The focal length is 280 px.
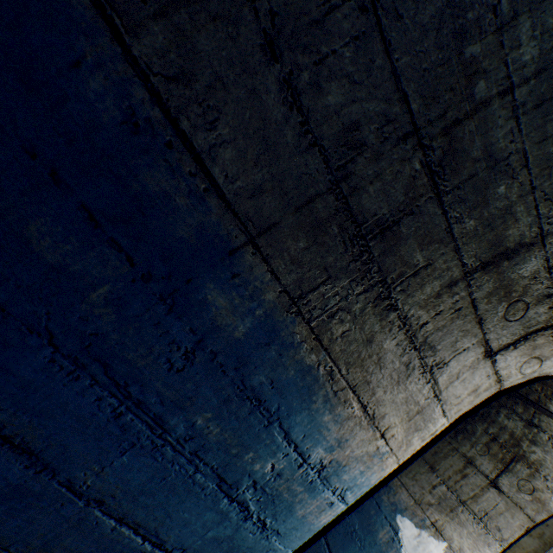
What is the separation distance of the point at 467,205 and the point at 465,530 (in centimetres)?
295

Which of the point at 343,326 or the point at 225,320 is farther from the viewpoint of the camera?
the point at 343,326

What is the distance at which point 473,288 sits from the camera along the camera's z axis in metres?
1.20

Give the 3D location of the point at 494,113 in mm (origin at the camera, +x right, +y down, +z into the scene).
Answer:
(743, -555, 941)

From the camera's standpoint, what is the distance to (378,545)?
2.61 metres

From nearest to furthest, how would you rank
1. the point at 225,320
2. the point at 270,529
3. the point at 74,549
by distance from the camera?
1. the point at 225,320
2. the point at 74,549
3. the point at 270,529

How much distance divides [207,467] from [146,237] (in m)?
0.90

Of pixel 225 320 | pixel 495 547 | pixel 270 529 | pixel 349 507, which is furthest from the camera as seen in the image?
pixel 495 547

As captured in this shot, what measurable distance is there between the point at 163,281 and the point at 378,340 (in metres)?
0.87

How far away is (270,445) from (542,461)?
9.11 ft

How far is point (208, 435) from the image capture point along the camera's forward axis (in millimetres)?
1037

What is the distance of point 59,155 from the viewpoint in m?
0.69

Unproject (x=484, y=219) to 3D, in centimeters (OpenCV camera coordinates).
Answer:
(82, -23, 109)

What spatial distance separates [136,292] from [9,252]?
314 millimetres

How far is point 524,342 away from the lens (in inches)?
53.1

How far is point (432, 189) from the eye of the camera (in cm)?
102

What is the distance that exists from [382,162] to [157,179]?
73 centimetres

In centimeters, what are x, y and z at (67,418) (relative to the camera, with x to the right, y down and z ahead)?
(-66, 45, 88)

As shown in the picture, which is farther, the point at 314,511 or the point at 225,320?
the point at 314,511

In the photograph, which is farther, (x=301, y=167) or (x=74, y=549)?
(x=74, y=549)

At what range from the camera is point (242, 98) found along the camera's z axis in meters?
0.78

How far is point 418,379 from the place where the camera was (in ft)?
4.19

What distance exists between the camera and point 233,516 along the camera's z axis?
1.17 metres
